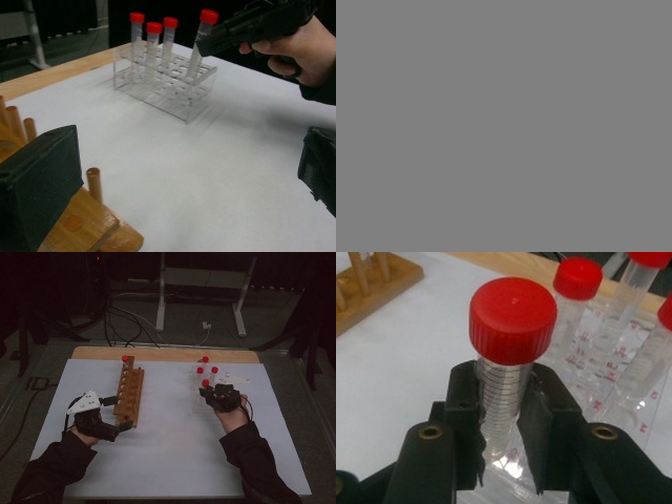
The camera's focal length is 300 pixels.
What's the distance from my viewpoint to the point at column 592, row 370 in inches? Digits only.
7.1

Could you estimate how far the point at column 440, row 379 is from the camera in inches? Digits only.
9.9

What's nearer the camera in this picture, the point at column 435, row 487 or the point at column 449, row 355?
point at column 435, row 487

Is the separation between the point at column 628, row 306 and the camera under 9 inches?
yes

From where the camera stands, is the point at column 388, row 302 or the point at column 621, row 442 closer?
point at column 621, row 442

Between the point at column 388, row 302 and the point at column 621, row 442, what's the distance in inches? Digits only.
11.6

